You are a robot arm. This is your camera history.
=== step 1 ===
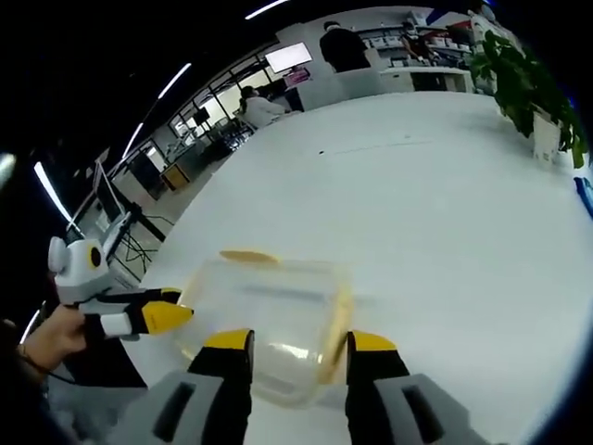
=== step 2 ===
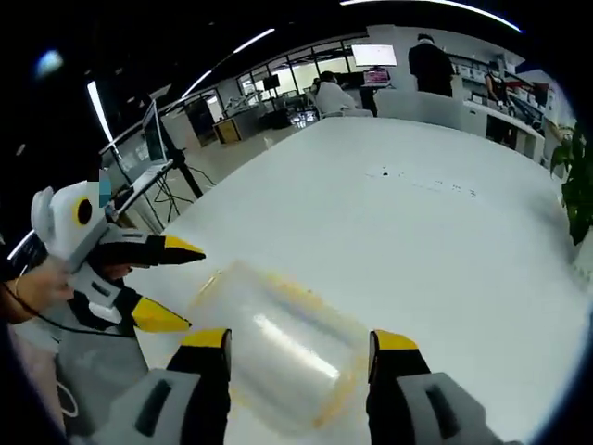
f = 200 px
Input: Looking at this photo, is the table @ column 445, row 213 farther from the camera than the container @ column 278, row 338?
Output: Yes.
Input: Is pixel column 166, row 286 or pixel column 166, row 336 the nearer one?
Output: pixel column 166, row 336
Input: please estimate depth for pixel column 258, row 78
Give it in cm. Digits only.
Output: 405.3
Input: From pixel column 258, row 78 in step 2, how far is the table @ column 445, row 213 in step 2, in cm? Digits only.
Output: 597.1
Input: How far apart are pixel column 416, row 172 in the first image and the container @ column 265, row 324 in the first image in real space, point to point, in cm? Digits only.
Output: 30.6
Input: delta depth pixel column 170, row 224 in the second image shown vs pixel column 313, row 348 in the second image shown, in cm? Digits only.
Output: 31.3
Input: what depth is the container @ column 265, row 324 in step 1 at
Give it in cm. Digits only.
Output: 18.1
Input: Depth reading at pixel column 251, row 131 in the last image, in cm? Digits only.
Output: 386.5
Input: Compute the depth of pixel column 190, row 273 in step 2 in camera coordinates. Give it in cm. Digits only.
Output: 32.1
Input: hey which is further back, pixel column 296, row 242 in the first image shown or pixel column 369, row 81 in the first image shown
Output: pixel column 369, row 81 in the first image shown
